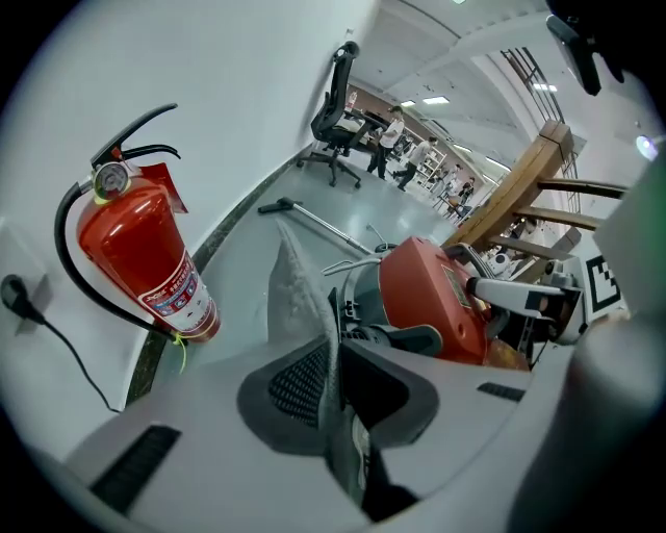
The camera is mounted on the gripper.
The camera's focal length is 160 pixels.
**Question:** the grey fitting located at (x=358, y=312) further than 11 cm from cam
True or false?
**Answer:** true

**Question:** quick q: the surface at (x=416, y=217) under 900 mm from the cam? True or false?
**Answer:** false

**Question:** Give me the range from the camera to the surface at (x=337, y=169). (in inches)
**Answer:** Approximately 65.2 in.

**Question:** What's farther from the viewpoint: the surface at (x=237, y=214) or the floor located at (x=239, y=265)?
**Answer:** The more distant is the surface at (x=237, y=214).

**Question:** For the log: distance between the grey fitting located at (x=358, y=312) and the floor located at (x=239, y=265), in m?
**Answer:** Best guess: 0.484 m.

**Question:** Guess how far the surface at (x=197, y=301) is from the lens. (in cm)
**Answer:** The depth is 23.8 cm.

